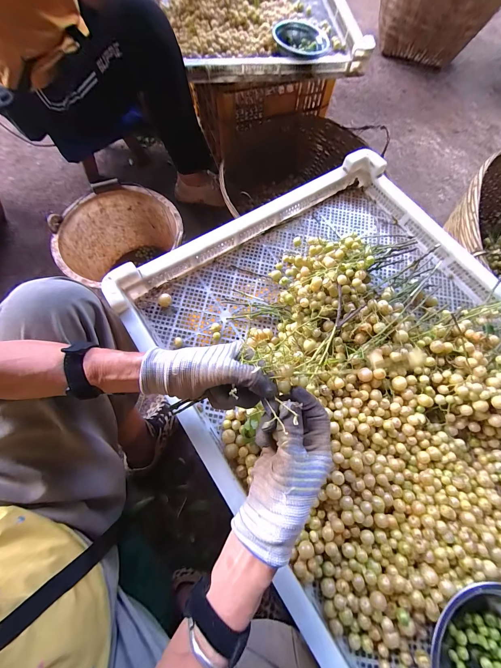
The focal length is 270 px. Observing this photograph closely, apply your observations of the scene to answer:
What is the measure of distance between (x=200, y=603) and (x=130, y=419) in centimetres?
35.7

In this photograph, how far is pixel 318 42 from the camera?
0.748 metres

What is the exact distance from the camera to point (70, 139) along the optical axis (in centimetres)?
82.8

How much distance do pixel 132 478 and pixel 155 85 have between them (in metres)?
1.189

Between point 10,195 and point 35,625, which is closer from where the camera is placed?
point 35,625

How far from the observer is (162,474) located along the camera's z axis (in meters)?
0.674

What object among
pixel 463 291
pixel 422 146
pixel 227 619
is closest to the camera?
pixel 227 619

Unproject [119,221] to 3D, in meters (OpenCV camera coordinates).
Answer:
(-0.407, -0.349, 0.835)

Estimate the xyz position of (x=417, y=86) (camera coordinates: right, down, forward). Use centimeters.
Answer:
(86.1, -128.1, 139.3)

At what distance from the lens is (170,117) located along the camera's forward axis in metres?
1.031

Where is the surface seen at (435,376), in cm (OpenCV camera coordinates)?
(28.8, 6.6, 42.0)

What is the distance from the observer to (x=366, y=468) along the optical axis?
0.386 metres

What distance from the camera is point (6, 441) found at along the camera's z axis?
1.161 ft

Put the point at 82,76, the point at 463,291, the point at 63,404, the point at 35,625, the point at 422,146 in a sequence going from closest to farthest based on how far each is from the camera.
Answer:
the point at 35,625 < the point at 63,404 < the point at 463,291 < the point at 82,76 < the point at 422,146

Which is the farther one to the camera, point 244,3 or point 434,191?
point 434,191

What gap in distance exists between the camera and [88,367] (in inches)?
11.63

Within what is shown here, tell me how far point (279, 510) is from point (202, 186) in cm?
102.5

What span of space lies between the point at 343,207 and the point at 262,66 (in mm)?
523

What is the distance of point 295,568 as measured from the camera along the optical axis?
0.338m

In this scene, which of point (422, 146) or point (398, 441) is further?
point (422, 146)

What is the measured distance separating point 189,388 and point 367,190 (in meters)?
0.580

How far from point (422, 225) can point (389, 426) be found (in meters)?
0.405

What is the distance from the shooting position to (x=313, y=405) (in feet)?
0.974
